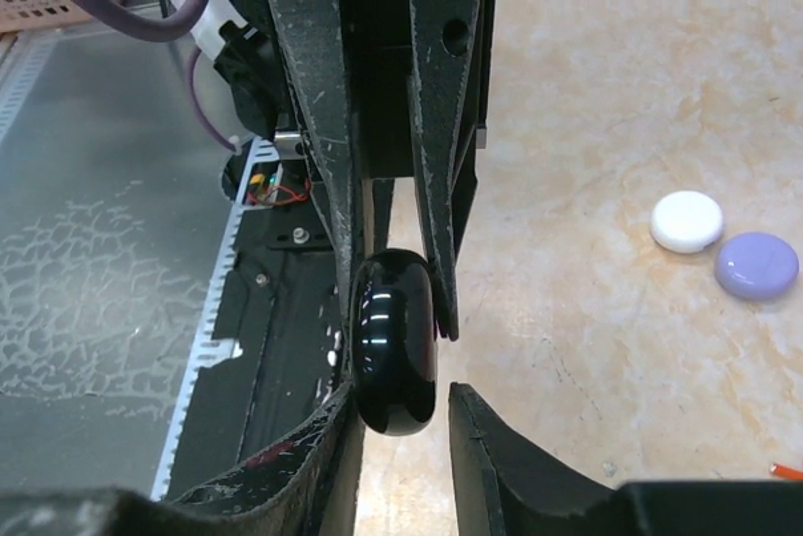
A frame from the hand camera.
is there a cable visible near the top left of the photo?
yes, a purplish cable curves through the top left.
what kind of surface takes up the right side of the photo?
a beige, marble-patterned surface
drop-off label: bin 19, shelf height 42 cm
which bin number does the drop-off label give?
the label gives bin 19.
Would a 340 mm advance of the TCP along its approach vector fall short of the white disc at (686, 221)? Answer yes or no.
No
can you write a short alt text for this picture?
black robot grippers meet around a glossy black rounded piece above a marbled surface.
